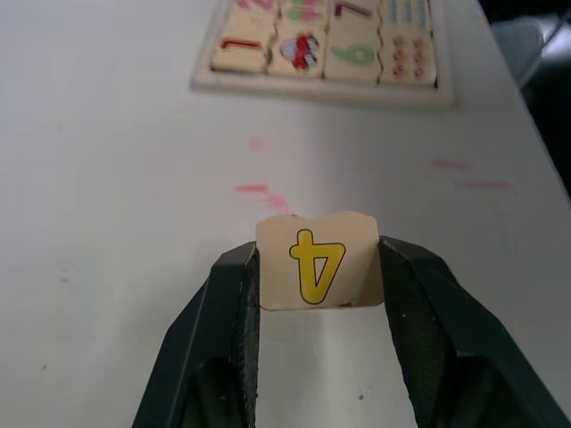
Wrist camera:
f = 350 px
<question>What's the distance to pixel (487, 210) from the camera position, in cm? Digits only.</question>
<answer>14.3</answer>
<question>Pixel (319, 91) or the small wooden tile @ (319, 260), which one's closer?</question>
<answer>small wooden tile @ (319, 260)</answer>
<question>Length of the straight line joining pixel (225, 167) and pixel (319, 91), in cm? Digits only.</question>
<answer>6.0</answer>
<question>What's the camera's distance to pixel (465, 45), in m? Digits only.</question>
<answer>0.189</answer>
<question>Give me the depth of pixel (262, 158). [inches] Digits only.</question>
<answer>6.1</answer>
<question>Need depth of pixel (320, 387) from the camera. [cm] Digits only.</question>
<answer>11.2</answer>
